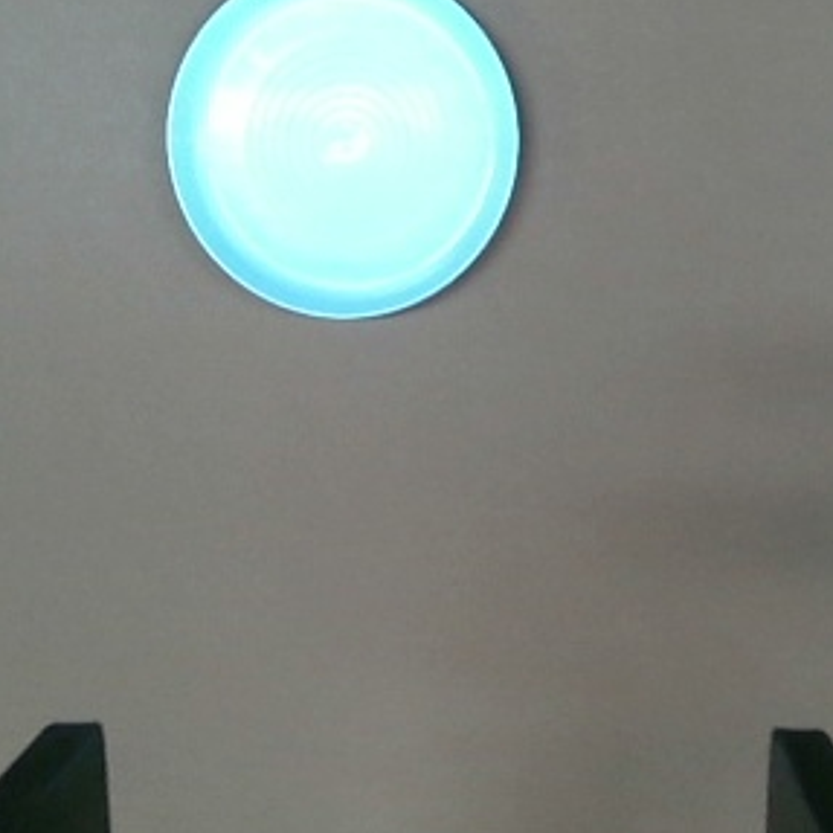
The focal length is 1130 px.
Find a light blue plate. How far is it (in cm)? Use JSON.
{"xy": [343, 137], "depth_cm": 59.7}
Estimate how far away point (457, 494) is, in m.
0.63
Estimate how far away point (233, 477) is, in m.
0.63
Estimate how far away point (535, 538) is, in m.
0.63
